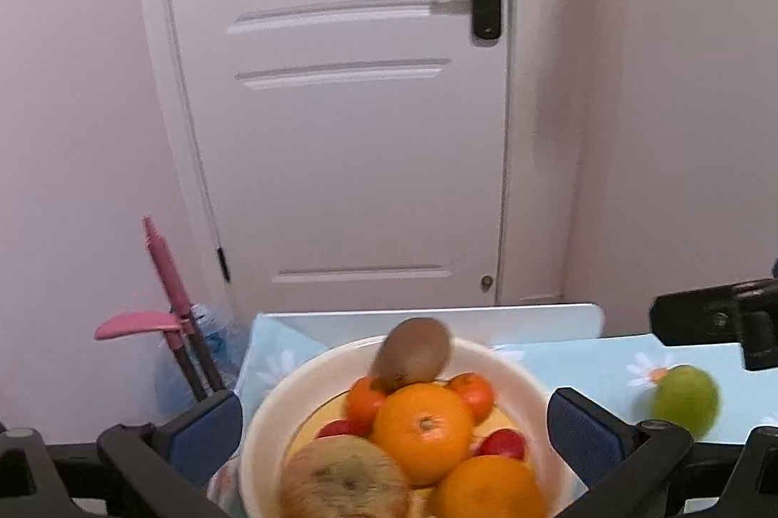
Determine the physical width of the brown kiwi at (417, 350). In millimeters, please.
roughly 55 mm

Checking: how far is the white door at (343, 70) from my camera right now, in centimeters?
It's 112.2 cm away.

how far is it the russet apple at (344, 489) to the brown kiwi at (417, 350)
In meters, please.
I'd say 0.106 m.

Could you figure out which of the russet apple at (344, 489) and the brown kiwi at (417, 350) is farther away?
It would be the brown kiwi.

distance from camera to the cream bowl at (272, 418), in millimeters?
About 331 mm from the camera.

